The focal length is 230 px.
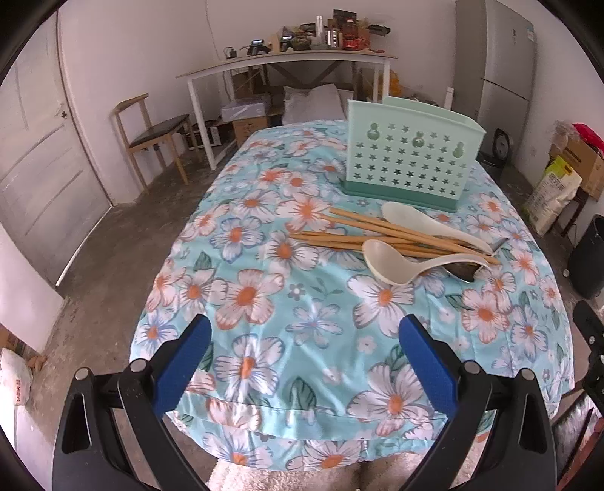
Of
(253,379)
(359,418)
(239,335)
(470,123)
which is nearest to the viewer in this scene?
(359,418)

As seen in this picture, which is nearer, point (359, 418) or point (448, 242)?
point (359, 418)

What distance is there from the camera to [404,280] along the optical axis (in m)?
0.213

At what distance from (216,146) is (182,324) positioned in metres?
1.892

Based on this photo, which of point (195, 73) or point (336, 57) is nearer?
point (336, 57)

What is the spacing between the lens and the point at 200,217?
30.2 centimetres

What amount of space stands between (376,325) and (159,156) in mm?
1903

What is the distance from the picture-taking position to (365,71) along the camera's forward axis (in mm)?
1593

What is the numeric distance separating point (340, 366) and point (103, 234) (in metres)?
1.642

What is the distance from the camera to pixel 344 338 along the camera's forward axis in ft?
0.613

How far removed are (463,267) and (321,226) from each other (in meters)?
0.177

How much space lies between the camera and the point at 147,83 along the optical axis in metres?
1.075

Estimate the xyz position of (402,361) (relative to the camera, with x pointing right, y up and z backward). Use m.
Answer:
(0.084, -0.090, -0.167)

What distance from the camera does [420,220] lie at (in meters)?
0.277

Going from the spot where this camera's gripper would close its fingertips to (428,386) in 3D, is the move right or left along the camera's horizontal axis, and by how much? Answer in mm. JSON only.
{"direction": "right", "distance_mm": 50}

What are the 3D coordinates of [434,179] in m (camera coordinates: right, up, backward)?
(0.183, 0.103, -0.272)

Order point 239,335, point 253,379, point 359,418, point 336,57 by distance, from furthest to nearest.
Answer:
1. point 336,57
2. point 239,335
3. point 253,379
4. point 359,418

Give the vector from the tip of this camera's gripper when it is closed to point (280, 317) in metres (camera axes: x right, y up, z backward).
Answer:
(-0.019, -0.021, -0.072)

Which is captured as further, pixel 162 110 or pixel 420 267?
pixel 162 110

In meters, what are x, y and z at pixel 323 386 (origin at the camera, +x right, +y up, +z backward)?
(0.017, -0.103, -0.161)

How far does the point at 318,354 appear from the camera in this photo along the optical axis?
179mm

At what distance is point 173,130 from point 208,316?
4.522ft

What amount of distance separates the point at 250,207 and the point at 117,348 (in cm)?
86.2

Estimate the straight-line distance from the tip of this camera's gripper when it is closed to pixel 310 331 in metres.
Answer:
0.070

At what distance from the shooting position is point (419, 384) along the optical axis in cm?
15.2

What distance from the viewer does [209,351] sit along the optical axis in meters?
0.185

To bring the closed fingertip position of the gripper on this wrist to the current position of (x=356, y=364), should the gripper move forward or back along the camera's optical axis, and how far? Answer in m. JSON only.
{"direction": "forward", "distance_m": 0.040}
